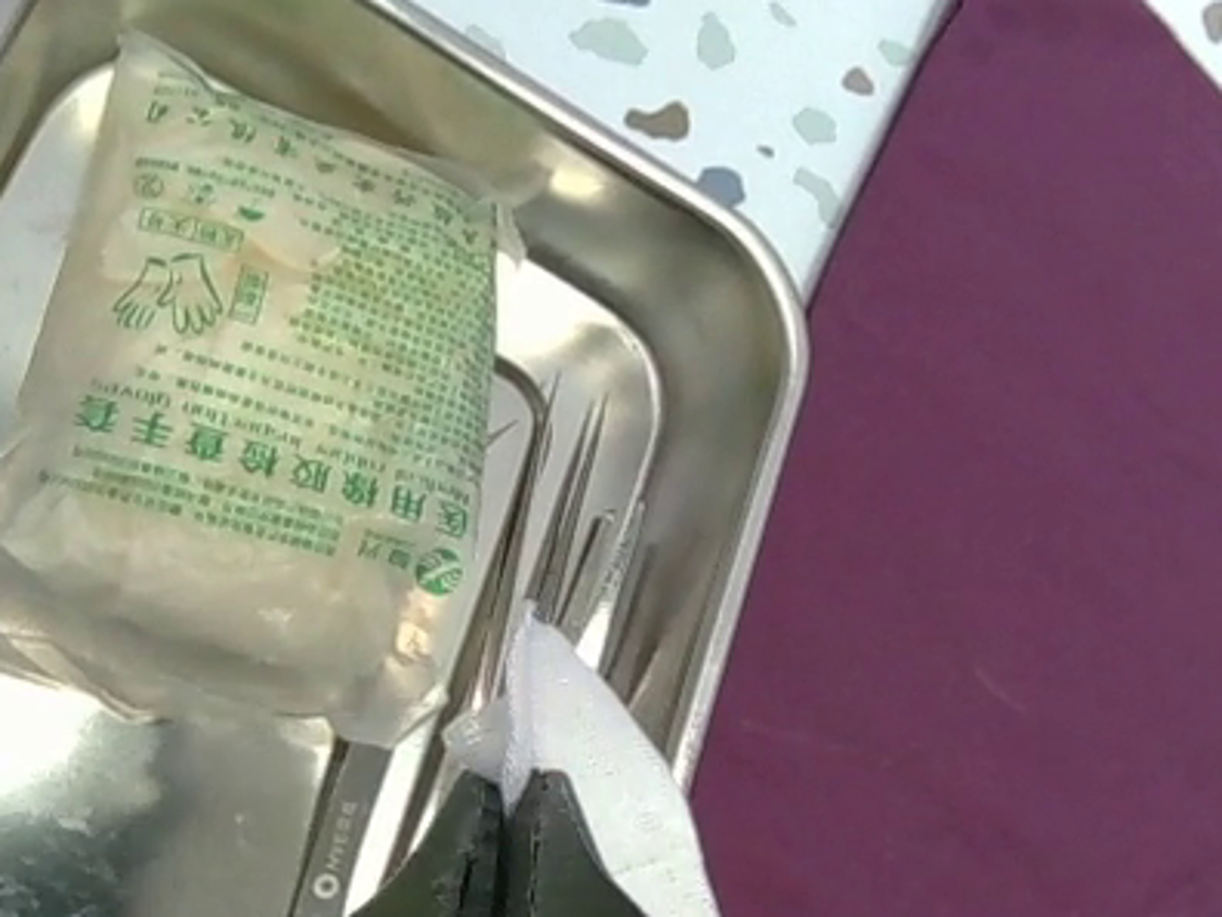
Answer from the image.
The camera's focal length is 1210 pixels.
Operator: Work out how long the white packet is. Answer in a sentence.
Robot: Taking its longest dimension, the white packet measures about 115 millimeters.
Operator: How broad is the white packet? Answer in a sentence.
Robot: For the white packet, the width is 79 millimeters.
Operator: Need to know the nearer one: the plum-purple square cloth or the white packet. Answer in a sentence.
Robot: Between the plum-purple square cloth and the white packet, the lens is nearest to the white packet.
Operator: How distant is the white packet at (229, 504) from the plum-purple square cloth at (1140, 696)? Answer in a sentence.
Robot: The plum-purple square cloth at (1140, 696) and the white packet at (229, 504) sit about 262 millimeters from each other.
